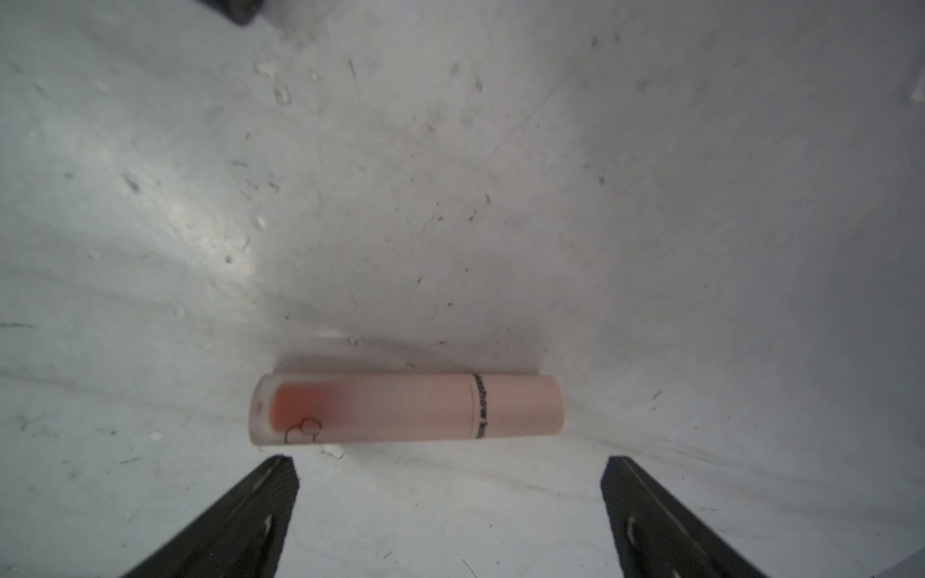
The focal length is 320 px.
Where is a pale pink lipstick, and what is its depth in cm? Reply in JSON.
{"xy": [408, 408], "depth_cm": 9.3}
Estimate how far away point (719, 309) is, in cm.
12.0
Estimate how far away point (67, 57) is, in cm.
6.2
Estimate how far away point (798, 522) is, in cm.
21.0
